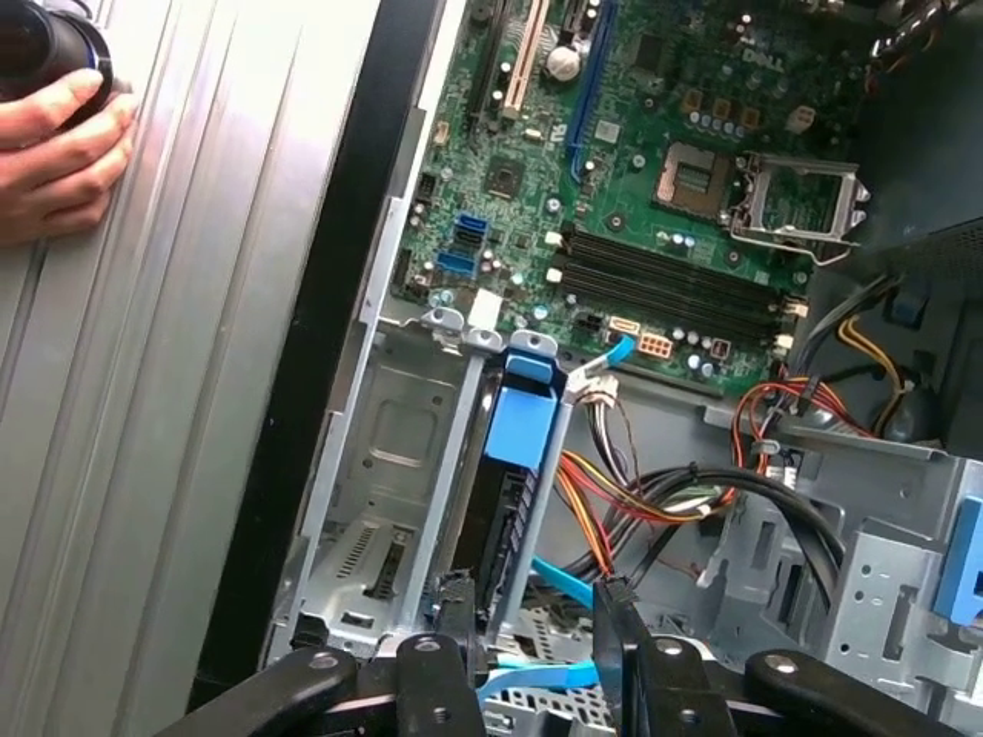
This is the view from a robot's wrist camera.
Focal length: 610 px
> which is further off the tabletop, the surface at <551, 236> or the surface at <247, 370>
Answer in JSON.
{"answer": "surface at <551, 236>"}
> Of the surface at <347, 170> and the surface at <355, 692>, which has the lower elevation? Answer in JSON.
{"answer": "surface at <347, 170>"}
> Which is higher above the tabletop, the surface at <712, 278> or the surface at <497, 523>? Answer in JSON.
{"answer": "surface at <497, 523>"}
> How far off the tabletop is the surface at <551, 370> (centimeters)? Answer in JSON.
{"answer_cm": 16.4}
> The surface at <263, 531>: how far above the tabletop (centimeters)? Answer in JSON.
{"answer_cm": 17.8}
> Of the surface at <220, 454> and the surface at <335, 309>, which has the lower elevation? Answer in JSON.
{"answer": "surface at <220, 454>"}
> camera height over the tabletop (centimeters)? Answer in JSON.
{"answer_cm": 38.4}
